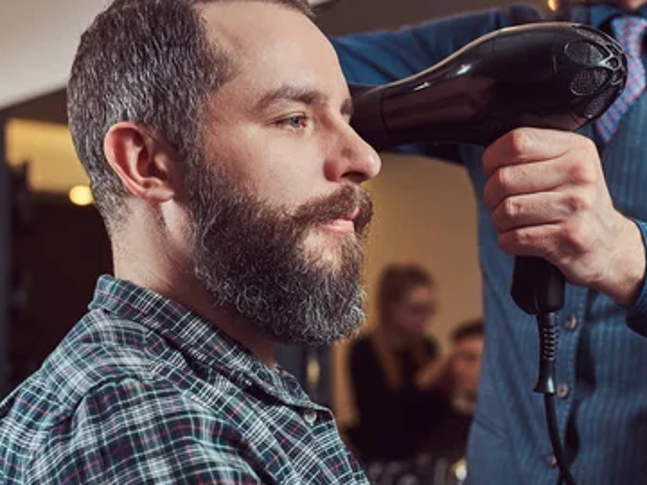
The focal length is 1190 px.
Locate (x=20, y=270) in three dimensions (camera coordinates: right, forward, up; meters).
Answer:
(-1.47, 5.76, -0.14)

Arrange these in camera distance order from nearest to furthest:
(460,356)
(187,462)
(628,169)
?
1. (187,462)
2. (628,169)
3. (460,356)

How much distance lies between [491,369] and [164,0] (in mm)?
682

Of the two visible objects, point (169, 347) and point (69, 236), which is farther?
point (69, 236)

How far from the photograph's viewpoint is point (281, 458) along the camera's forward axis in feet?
3.49

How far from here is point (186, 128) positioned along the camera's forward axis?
3.97 feet

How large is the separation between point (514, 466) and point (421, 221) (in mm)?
6852

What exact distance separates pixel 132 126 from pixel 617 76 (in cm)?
49

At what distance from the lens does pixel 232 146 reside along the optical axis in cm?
119

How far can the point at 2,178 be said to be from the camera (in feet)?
17.8

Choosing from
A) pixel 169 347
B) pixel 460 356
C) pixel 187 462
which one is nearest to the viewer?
pixel 187 462

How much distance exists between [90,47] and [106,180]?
155mm

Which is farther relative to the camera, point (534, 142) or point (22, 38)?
point (22, 38)

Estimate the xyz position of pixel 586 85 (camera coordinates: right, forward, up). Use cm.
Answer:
(26, 117, 15)

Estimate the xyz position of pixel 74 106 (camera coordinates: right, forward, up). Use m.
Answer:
(-0.27, 1.31, 0.15)

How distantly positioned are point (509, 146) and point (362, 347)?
176 inches

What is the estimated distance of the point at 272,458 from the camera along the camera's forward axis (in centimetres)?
105

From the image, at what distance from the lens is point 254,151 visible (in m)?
1.19

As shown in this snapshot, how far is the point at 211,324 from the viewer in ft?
3.89

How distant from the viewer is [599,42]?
46.3 inches

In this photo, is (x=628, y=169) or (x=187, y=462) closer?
(x=187, y=462)

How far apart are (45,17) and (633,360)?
487cm

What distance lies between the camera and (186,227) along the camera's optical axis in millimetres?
1210
